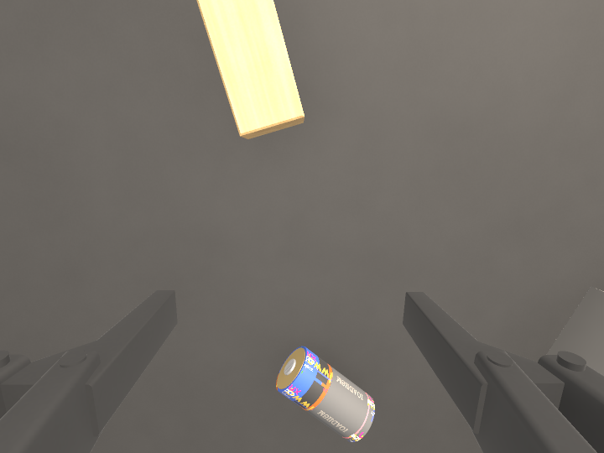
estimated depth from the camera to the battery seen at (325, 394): 155mm
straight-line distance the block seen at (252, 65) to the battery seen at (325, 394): 157mm
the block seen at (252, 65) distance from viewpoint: 121mm
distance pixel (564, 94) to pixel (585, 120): 17mm
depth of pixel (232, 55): 120mm
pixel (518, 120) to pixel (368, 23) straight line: 87mm
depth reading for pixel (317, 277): 167mm
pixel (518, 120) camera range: 150mm
